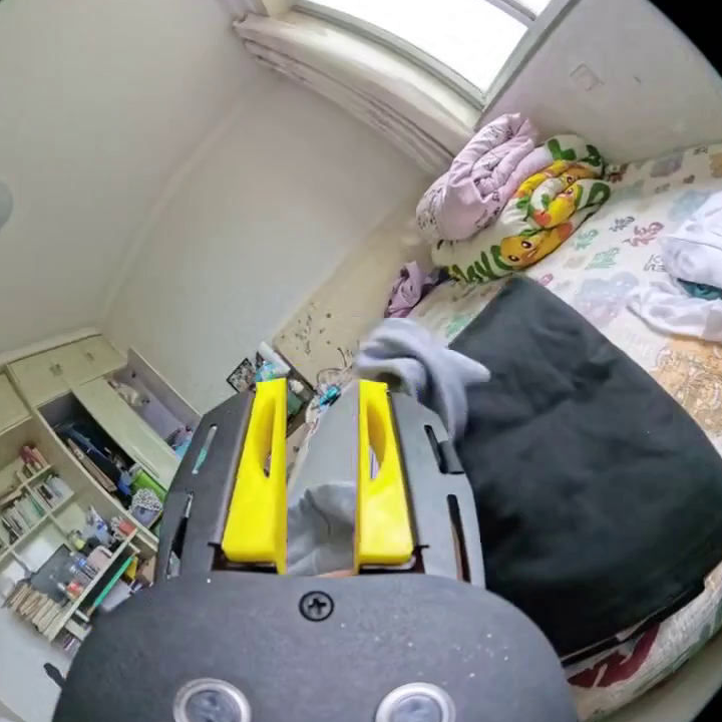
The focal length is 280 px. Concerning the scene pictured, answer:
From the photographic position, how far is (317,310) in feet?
8.325

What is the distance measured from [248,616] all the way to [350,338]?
251.4cm

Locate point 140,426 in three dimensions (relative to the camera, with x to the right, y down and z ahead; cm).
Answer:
(-240.2, 67.7, 242.2)

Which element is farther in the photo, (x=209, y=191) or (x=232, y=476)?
(x=209, y=191)

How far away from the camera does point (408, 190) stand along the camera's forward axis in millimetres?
2228

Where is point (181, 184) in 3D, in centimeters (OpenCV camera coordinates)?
(-167.1, -179.2, 210.7)

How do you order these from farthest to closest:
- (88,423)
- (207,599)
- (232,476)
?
(88,423)
(232,476)
(207,599)

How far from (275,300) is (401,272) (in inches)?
45.96

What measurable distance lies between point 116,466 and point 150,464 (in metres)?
0.368

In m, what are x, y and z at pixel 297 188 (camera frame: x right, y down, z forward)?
(-0.513, -1.536, 2.210)

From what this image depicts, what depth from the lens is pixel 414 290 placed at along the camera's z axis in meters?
2.251

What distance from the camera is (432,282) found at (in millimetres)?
2289

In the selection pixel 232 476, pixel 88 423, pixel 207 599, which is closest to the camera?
pixel 207 599

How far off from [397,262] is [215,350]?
1984 millimetres

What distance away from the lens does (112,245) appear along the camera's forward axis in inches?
78.93

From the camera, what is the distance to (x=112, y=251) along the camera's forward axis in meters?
2.058

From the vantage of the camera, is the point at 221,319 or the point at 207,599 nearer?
the point at 207,599

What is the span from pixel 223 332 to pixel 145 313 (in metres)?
1.006

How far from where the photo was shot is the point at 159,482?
2185mm

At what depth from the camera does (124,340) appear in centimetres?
260.2

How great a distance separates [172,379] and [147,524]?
162.3cm

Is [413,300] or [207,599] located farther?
[413,300]

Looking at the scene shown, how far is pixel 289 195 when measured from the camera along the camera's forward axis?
87.63 inches
